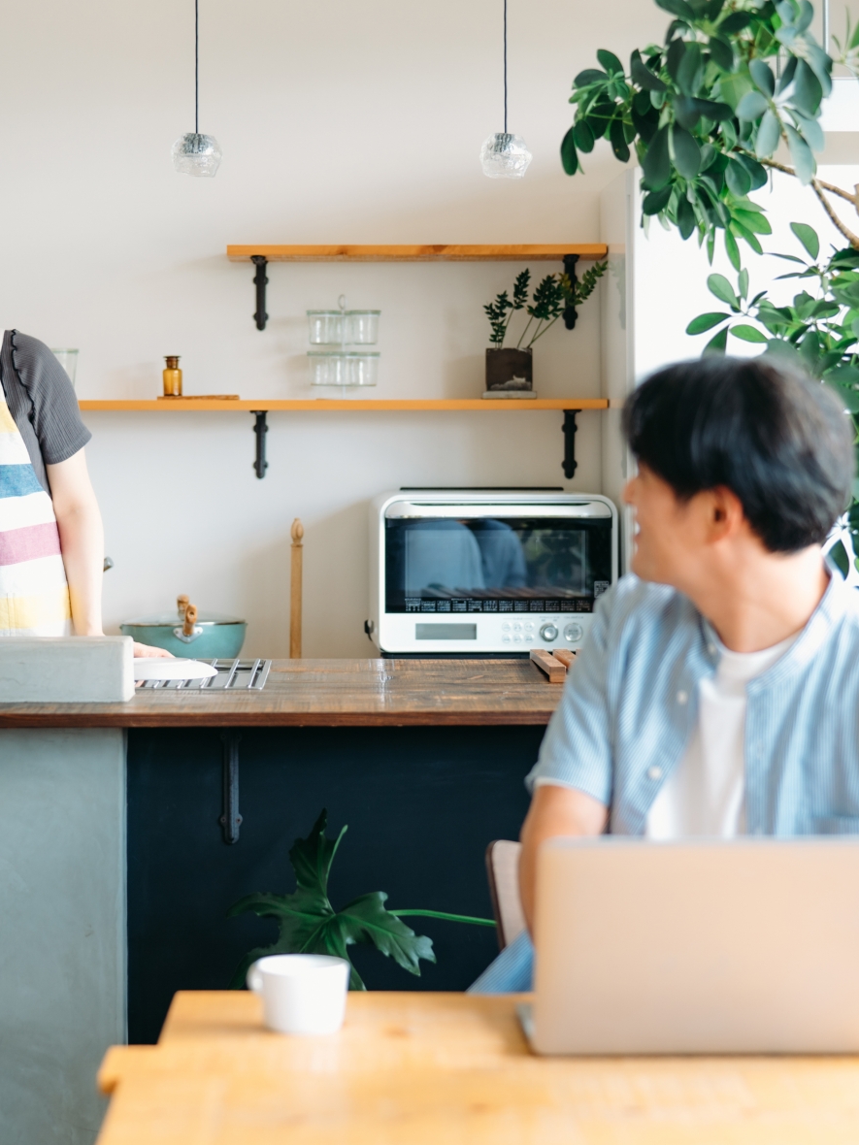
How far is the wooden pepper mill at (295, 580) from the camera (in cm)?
397.1
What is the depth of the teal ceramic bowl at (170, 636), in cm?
374.2
